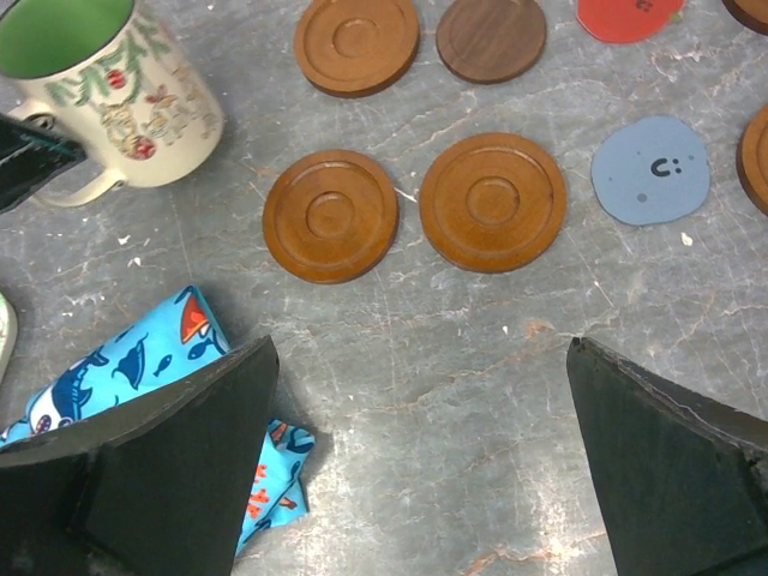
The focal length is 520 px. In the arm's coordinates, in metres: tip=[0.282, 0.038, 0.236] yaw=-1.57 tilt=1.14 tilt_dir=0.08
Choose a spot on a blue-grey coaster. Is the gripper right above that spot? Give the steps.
Blue-grey coaster: pixel (649, 167)
Where the gripper would land: (474, 390)
Offset right in the image ≈ 0.132 m
Offset up in the image ≈ 0.160 m
Image right, in the arm's axes = (cos(yaw), sin(yaw)) = (cos(-1.57), sin(-1.57)) = (0.001, -1.000)
Image up, in the arm's axes = (-sin(yaw), cos(yaw)) = (1.000, 0.001)
Move = offset right × image right + offset up × image up = 0.132 × (0.001, -1.000) + 0.160 × (1.000, 0.001) = (0.160, -0.132) m
Target = tip + move = (0.282, 0.038) + (0.160, -0.132) = (0.442, -0.094) m
Length of the move = √(0.160² + (-0.132)²) = 0.207 m
Lined up (within 0.02 m)? 0.207 ≥ 0.02, so no
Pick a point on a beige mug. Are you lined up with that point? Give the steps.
Beige mug: pixel (87, 93)
Where the gripper would land: (474, 390)
Offset right in the image ≈ -0.223 m
Offset up in the image ≈ 0.171 m
Image right, in the arm's axes = (cos(yaw), sin(yaw)) = (cos(-1.57), sin(-1.57)) = (0.001, -1.000)
Image up, in the arm's axes = (-sin(yaw), cos(yaw)) = (1.000, 0.001)
Move = offset right × image right + offset up × image up = -0.223 × (0.001, -1.000) + 0.171 × (1.000, 0.001) = (0.171, 0.223) m
Target = tip + move = (0.282, 0.038) + (0.171, 0.223) = (0.453, 0.261) m
Length of the move = √(0.171² + 0.223²) = 0.281 m
Lined up (within 0.02 m)? 0.281 ≥ 0.02, so no
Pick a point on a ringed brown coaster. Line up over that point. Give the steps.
Ringed brown coaster: pixel (331, 210)
Where the gripper would land: (474, 390)
Offset right in the image ≈ -0.110 m
Offset up in the image ≈ 0.140 m
Image right, in the arm's axes = (cos(yaw), sin(yaw)) = (cos(-1.57), sin(-1.57)) = (0.001, -1.000)
Image up, in the arm's axes = (-sin(yaw), cos(yaw)) = (1.000, 0.001)
Move = offset right × image right + offset up × image up = -0.110 × (0.001, -1.000) + 0.140 × (1.000, 0.001) = (0.140, 0.110) m
Target = tip + move = (0.282, 0.038) + (0.140, 0.110) = (0.422, 0.148) m
Length of the move = √(0.140² + 0.110²) = 0.178 m
Lined up before moving (within 0.02 m)? 0.178 ≥ 0.02, so no
